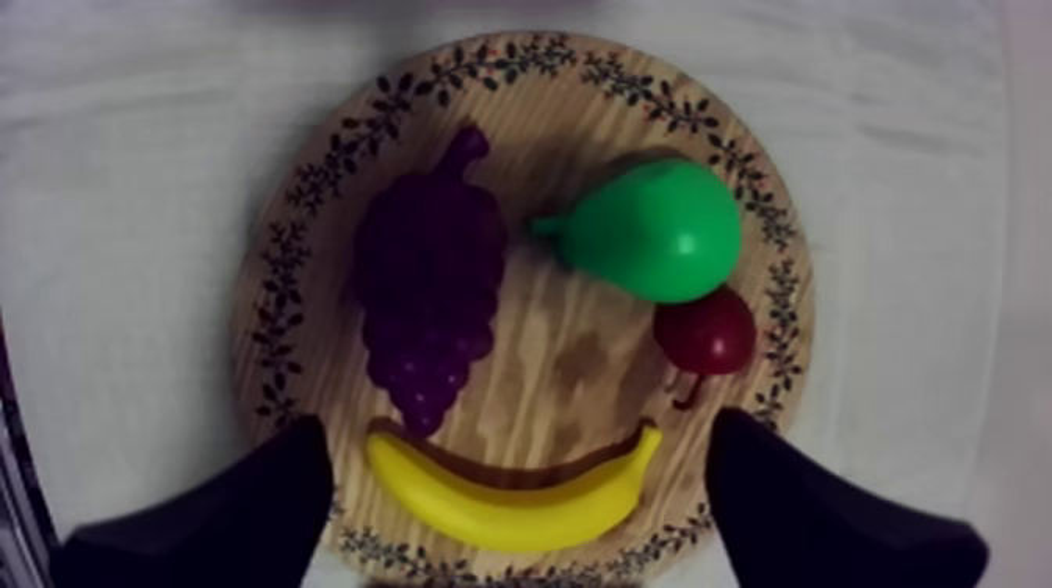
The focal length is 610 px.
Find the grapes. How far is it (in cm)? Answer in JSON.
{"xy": [425, 299], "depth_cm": 23.3}
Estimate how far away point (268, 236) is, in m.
0.241
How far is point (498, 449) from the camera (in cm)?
28.8
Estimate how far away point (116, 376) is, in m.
0.244
